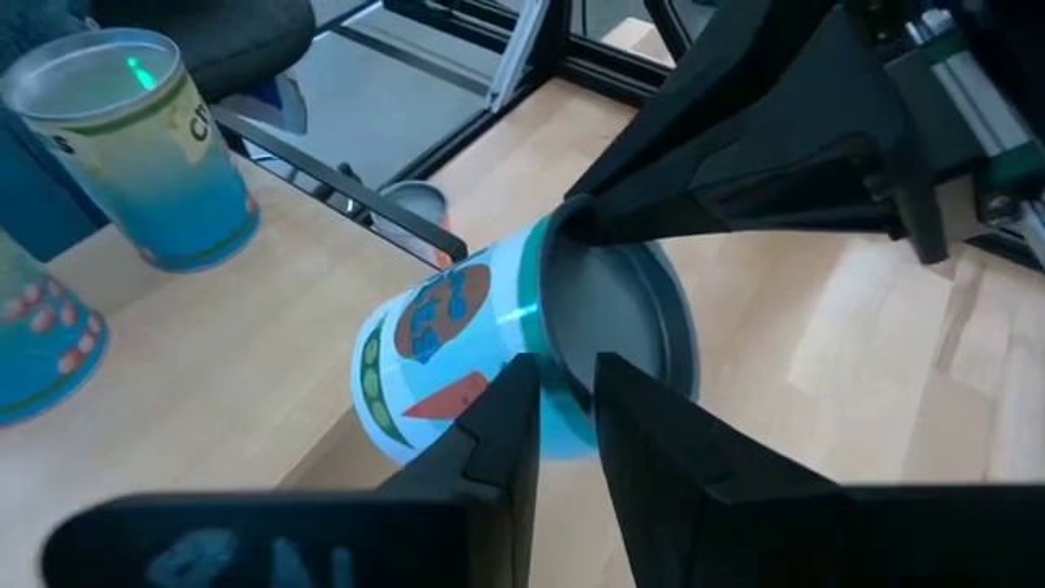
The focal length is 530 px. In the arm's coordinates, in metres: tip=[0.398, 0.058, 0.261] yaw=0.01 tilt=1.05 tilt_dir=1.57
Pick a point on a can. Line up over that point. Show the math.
Can: at (100, 89)
Spot straight below the gripper: (571, 382)
Error right in the image ≈ -0.193 m
Error up in the image ≈ 0.156 m
Image right, in the arm's axes = (cos(yaw), sin(yaw)) = (cos(0.01), sin(0.01)) = (1.000, 0.010)
Image up, in the arm's axes = (-sin(yaw), cos(yaw)) = (-0.010, 1.000)
Move = error right · image right + error up · image up = -0.193 · (1.000, 0.010) + 0.156 · (-0.010, 1.000) = (-0.195, 0.154) m
Target = tip + move = (0.398, 0.058) + (-0.195, 0.154) = (0.203, 0.212) m
Length of the move = √((-0.195)² + 0.154²) = 0.248 m
Already lined up (within 0.02 m)? 0.248 ≥ 0.02, so no
